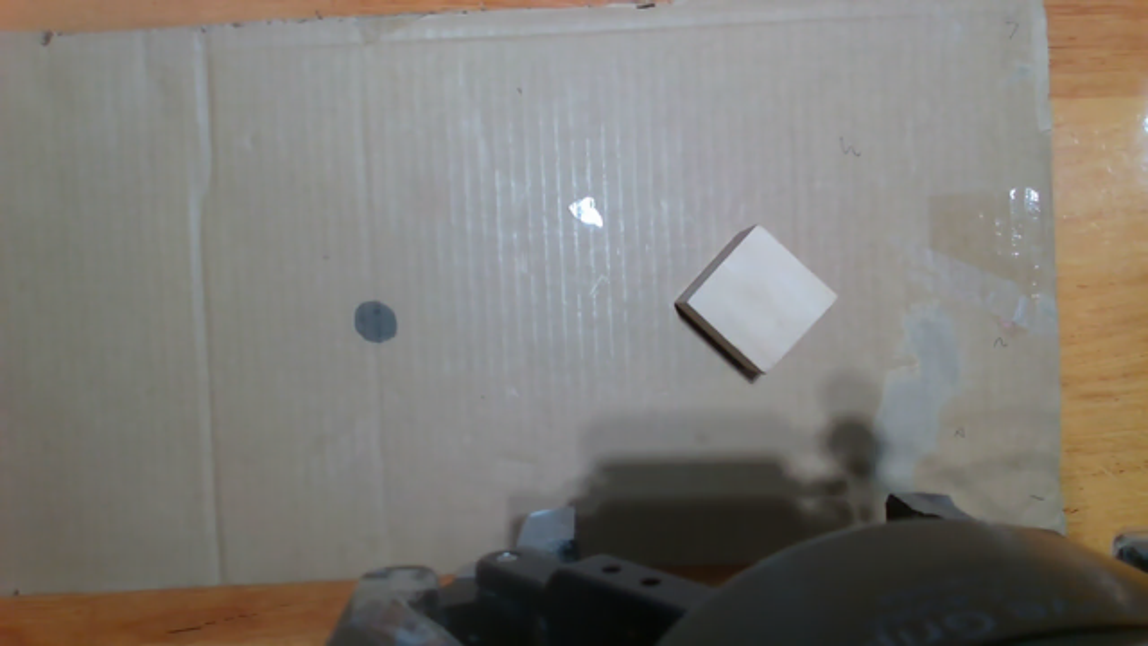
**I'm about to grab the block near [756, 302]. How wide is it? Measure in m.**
0.053 m.

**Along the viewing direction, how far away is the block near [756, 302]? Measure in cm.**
36.9 cm.

